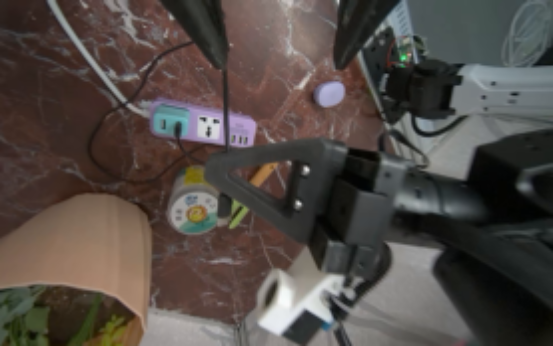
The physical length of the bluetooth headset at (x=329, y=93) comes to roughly 0.06 m.
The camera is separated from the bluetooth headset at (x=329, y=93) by 0.38 m.
